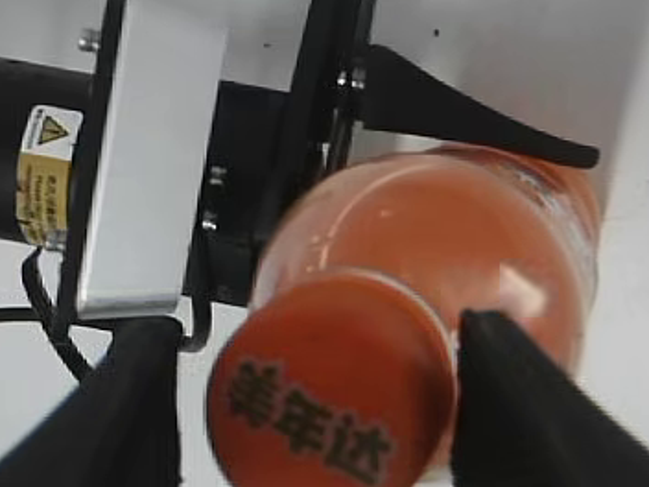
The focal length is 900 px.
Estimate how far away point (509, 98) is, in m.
0.376
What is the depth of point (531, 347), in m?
0.106
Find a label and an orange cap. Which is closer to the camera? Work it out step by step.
Label: at (50, 135), depth ≈ 30.8 cm
Orange cap: at (332, 384), depth ≈ 10.9 cm
Compare the depths: 10.9 < 30.8
Answer: orange cap
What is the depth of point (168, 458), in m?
0.112
